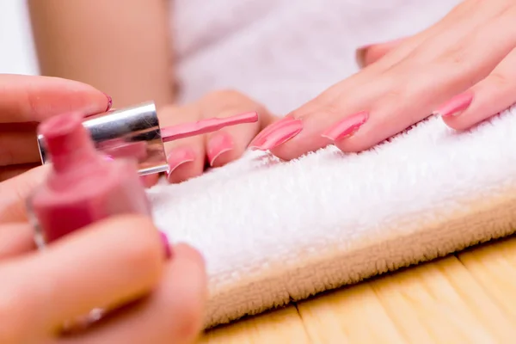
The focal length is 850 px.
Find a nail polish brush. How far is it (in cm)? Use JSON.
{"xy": [143, 135], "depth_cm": 23.2}
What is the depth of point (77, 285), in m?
0.15
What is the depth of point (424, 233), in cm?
21.6
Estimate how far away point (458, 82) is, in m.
0.26
